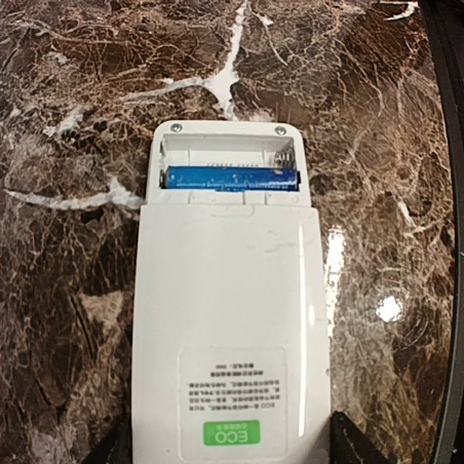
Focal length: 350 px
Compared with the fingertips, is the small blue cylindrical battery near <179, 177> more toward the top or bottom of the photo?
Top

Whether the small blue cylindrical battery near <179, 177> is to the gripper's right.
No

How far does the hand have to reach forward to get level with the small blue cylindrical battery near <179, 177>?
4.6 cm

